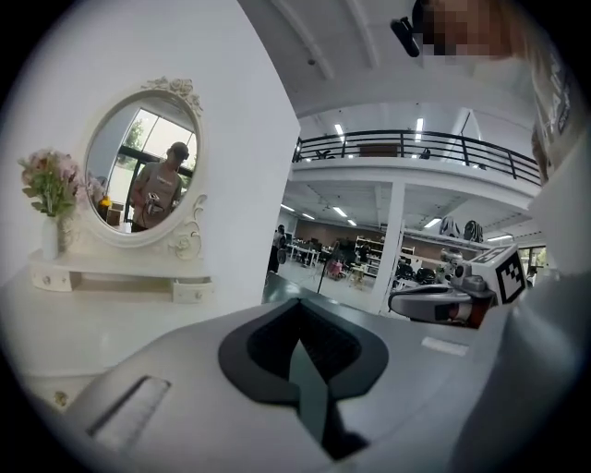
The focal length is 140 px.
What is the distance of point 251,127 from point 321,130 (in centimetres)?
500.4

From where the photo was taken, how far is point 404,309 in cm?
13.7

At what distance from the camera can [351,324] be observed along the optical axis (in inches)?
2.42

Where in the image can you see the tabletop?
(84, 319)

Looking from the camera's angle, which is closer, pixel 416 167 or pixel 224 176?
pixel 224 176

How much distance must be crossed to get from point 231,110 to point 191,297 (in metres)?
0.876

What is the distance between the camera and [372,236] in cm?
440.5

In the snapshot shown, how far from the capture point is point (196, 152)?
48.3cm

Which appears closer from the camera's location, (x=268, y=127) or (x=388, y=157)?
(x=268, y=127)

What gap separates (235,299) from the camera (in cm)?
82.3

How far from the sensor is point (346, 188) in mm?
3230

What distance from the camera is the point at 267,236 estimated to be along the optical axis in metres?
1.006

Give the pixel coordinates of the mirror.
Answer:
(139, 171)

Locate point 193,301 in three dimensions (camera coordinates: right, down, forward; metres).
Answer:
(-0.369, 0.242, 0.400)

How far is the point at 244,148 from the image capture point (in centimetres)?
68.1

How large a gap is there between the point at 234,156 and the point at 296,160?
312.1cm

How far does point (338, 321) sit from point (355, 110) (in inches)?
203.52

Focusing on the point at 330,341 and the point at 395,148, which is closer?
the point at 330,341

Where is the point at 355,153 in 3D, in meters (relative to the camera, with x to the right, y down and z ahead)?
(1.298, -1.768, 2.700)
